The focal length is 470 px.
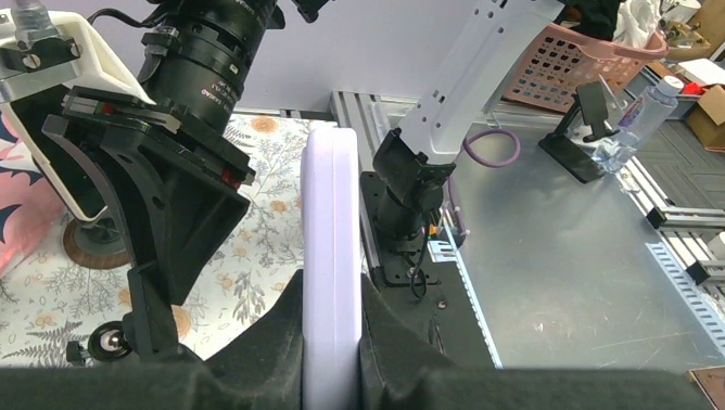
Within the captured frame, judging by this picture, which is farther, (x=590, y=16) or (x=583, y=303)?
(x=590, y=16)

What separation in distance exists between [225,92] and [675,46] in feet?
12.88

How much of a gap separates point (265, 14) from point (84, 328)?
0.37 metres

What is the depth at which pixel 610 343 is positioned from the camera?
1.981 feet

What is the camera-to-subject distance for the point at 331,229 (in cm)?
9.9

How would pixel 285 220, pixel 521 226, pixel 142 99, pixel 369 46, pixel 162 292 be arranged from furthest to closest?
pixel 369 46 > pixel 521 226 > pixel 285 220 > pixel 162 292 > pixel 142 99

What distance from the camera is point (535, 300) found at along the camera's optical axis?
2.045 ft

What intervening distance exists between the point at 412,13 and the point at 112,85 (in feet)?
2.12

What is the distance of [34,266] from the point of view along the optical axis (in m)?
0.49

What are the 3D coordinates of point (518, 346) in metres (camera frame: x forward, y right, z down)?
(0.567, 0.188, 0.172)

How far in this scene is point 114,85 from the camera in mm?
218

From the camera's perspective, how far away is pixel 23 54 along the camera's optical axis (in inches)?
6.80

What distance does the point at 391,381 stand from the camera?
0.07 metres

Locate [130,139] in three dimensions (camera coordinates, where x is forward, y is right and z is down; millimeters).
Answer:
(217, -110, -31)

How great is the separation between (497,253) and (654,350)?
23.2cm

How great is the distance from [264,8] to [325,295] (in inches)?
9.72

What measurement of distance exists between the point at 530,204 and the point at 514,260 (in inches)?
5.37

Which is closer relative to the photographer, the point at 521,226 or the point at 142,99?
the point at 142,99

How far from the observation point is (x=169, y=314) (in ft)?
0.91

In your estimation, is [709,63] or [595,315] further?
[709,63]

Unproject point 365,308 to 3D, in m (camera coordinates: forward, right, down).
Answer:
(0.108, 0.000, 0.024)

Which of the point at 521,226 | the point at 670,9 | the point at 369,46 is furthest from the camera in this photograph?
the point at 670,9

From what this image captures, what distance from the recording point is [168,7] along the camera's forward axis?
10.25 inches
